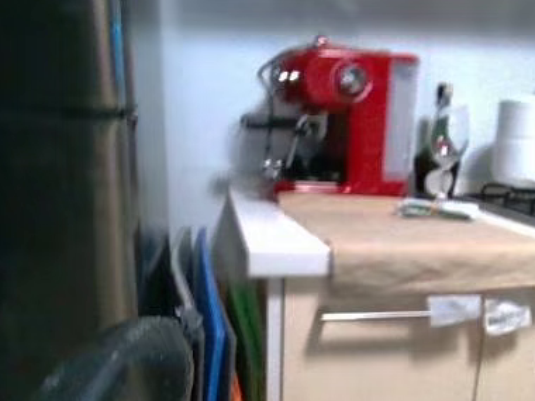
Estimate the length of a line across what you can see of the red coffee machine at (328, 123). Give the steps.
Physical size ≈ 24.4 cm
Opposite edges: (326, 192), (332, 45)
Size in the image = √((332 - 326)² + (192 - 45)²) = 147 px
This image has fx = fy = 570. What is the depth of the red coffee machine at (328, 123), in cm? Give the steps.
Distance = focal length × physical size / size in the image = 570 × 24.4 / 147 = 94.6 cm
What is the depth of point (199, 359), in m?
0.560
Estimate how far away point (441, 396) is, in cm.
77.4
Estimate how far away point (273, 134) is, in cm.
109.4
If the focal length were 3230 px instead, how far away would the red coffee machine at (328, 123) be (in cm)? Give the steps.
Distance = focal length × physical size / size in the image = 3230 × 24.4 / 147 = 536.1 cm
